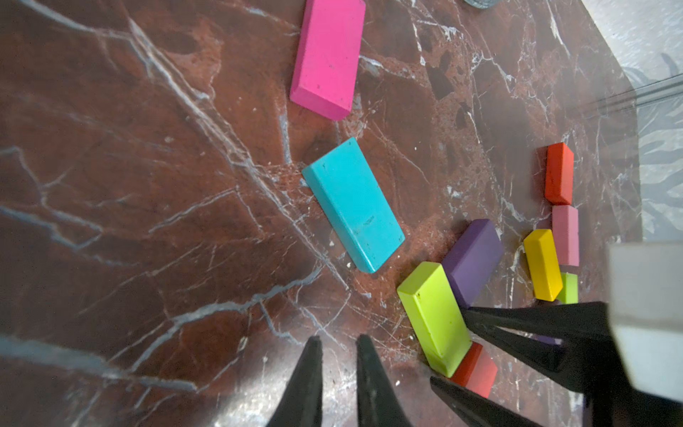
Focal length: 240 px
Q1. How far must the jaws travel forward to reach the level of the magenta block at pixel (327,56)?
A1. about 2.9 in

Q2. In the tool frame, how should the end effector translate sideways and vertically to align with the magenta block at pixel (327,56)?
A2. 0.2 in to the left and 3.9 in up

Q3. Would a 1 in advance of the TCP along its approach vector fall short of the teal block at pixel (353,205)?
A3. yes

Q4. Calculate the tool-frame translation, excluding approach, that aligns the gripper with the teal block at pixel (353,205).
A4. 0.3 in to the right and 1.5 in up

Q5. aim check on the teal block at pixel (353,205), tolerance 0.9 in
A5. no

